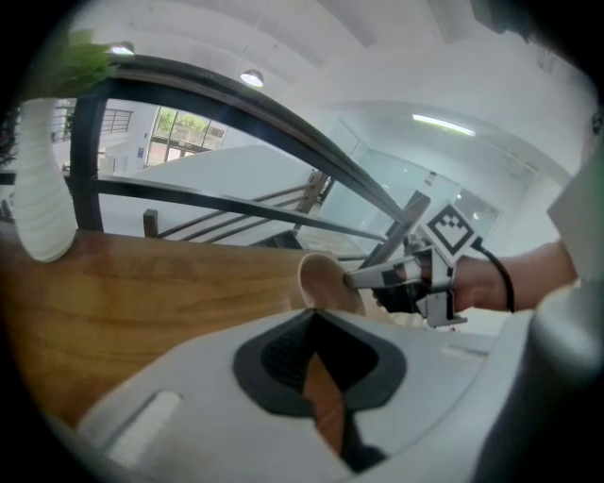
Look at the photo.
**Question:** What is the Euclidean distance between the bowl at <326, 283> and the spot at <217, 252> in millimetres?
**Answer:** 202

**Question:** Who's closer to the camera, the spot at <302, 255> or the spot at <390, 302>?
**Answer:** spot at <390, 302>

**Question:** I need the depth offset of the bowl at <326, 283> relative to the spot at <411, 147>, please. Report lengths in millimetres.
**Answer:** -2254

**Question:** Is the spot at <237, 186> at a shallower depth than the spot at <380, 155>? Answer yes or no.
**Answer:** Yes.

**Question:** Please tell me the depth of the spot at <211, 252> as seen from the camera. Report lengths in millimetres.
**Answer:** 228

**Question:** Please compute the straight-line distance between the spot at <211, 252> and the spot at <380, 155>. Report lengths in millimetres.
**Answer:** 4148

